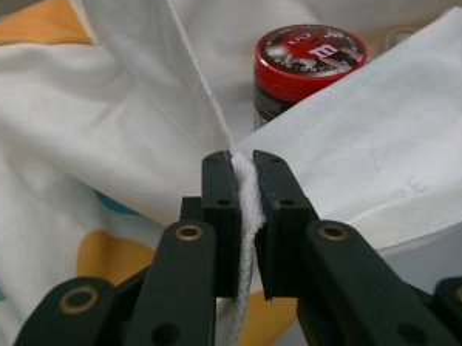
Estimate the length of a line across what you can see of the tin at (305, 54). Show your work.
Actual size ≈ 6.6 cm
Edges: (255, 84), (346, 31)
Apparent size = √((346 - 255)² + (84 - 31)²) = 105 px
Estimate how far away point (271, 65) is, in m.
0.188
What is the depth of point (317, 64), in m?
0.182
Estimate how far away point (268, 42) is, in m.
0.203
